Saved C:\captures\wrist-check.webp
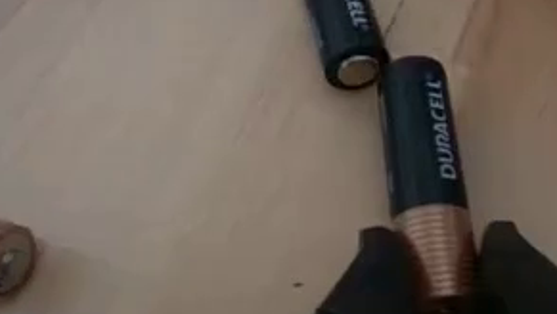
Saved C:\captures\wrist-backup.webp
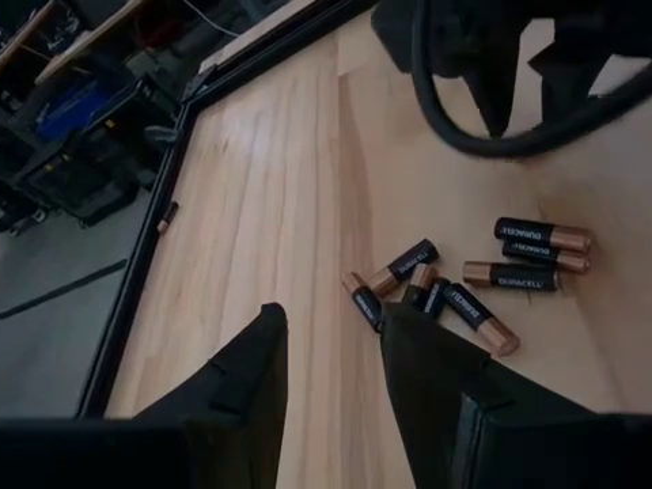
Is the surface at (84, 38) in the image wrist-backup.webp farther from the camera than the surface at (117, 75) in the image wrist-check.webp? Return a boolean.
True
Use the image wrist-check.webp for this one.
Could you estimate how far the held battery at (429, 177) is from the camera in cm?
10.1 centimeters.
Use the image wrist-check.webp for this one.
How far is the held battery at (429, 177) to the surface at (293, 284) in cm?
3.0 centimeters.
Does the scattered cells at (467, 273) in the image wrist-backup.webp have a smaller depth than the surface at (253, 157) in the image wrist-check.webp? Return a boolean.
False
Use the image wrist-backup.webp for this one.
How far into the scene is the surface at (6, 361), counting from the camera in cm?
243.4 centimeters.
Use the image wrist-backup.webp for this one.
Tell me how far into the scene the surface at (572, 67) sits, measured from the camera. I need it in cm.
22.6 centimeters.
